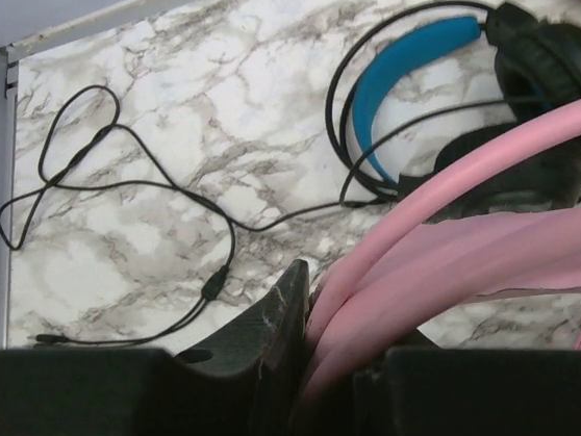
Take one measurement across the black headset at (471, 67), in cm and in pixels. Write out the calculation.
Real size ≈ 21.0 cm
Edge pixels: (331, 141), (561, 21)
Size in the image = √((561 − 331)² + (141 − 21)²) = 259 px
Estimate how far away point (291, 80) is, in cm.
45.1
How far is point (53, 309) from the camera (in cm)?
45.6
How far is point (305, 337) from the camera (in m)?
0.10
